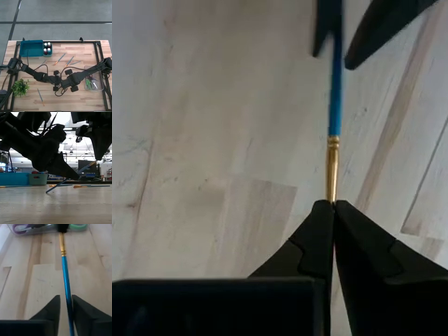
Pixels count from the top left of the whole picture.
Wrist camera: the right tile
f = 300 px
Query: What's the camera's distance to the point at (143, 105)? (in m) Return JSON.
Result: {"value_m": 0.169}
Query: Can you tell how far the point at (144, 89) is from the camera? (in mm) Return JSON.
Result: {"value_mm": 167}
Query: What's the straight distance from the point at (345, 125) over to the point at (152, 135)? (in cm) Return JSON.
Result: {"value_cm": 11.3}
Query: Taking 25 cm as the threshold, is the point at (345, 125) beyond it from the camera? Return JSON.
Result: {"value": false}
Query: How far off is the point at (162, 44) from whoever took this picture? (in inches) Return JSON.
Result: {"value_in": 6.3}
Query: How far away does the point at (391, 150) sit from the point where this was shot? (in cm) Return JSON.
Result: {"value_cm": 19.9}
